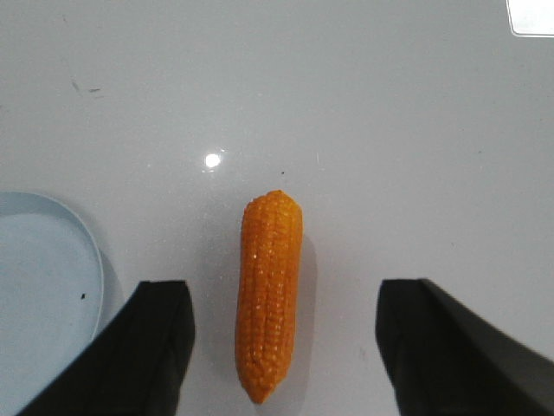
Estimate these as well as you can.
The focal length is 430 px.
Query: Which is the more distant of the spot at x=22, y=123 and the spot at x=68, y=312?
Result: spot at x=22, y=123
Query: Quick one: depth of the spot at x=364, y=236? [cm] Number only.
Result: 33.6
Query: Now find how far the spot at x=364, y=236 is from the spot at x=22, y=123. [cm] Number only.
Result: 32.7
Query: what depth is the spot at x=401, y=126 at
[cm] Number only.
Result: 37.4
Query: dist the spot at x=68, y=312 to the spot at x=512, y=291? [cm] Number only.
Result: 32.7
